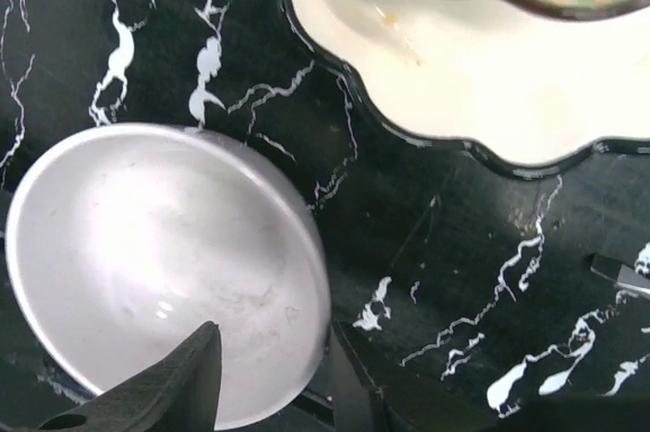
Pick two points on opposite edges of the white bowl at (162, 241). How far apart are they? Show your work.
Real span ≈ 10.7 cm
Opposite edges: (8, 219), (330, 315)
Apparent span = √((330 - 8)² + (315 - 219)²) = 336 px
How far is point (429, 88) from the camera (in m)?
0.118
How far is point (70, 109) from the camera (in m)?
0.193
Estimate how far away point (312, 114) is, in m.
0.172
